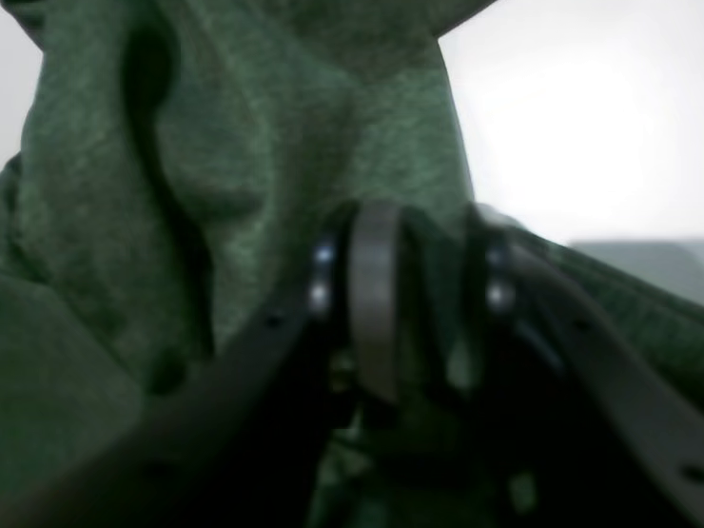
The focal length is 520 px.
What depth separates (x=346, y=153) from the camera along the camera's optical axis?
0.12m

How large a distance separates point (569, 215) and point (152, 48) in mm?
103

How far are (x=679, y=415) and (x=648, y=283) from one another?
5.2cm

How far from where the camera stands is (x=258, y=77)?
119 mm

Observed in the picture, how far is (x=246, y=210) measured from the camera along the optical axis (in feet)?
0.42

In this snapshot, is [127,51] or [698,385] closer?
[698,385]

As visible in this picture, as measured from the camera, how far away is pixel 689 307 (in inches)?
3.83

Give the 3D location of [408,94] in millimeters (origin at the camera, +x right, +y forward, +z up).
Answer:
(13, 114, 37)

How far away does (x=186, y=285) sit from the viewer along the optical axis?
0.442 feet

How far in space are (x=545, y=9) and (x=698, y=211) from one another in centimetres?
5.4

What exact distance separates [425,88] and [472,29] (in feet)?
0.06

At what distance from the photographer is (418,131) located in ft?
0.37

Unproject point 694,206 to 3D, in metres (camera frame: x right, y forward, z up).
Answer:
(0.071, 0.100, 0.012)

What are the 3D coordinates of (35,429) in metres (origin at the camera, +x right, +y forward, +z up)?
(-0.099, 0.179, -0.053)

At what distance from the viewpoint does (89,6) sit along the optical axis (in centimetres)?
12.8

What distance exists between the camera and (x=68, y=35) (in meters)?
0.13

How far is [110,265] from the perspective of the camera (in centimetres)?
13.1

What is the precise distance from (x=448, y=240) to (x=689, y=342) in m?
0.05

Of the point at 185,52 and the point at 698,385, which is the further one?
the point at 185,52

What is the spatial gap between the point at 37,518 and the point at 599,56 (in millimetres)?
119
